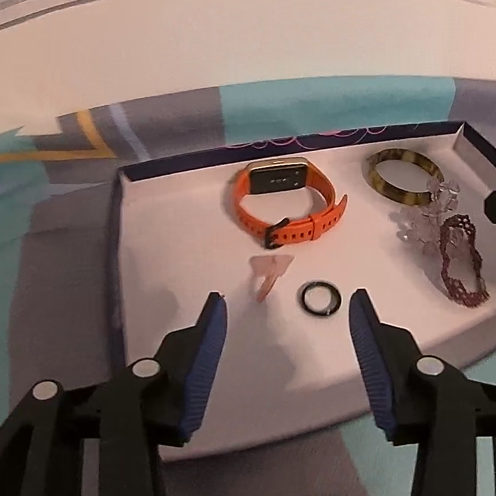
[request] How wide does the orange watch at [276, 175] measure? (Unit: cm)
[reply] Roughly 6.7 cm
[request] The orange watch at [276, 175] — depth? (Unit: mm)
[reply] Roughly 239 mm
